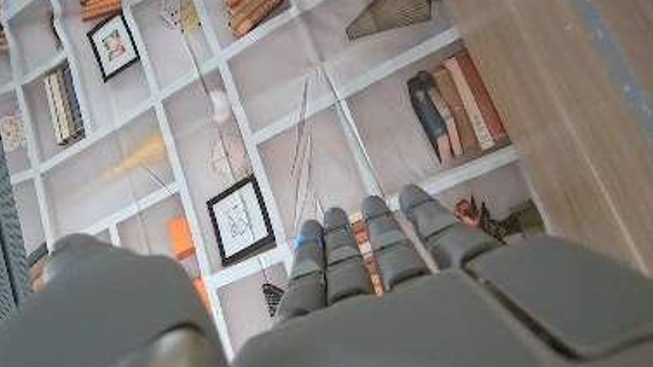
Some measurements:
Question: Estimate the camera's range to the spot at pixel (497, 189). Give it in inches. Reply in plain English.
Answer: The picture puts the spot at pixel (497, 189) at a depth of 20.3 inches.

Question: Distance from the spot at pixel (371, 2) to the spot at pixel (497, 189), in inches? Reply in plain English.
Answer: The segment joining the spot at pixel (497, 189) and the spot at pixel (371, 2) has a length of 12.0 inches.

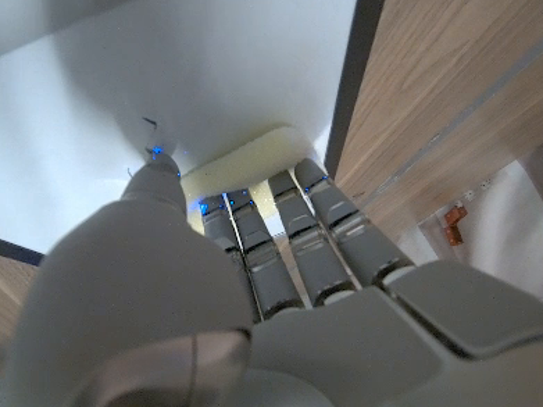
Question: Estimate the camera's range to the spot at pixel (325, 263). Give it in inches. Reply in plain English.
Answer: The picture puts the spot at pixel (325, 263) at a depth of 3.9 inches.

Question: Distance from the sponge near (247, 154) to the spot at pixel (296, 357), in inches? Reply in plain English.
Answer: The segment joining the spot at pixel (296, 357) and the sponge near (247, 154) has a length of 3.8 inches.

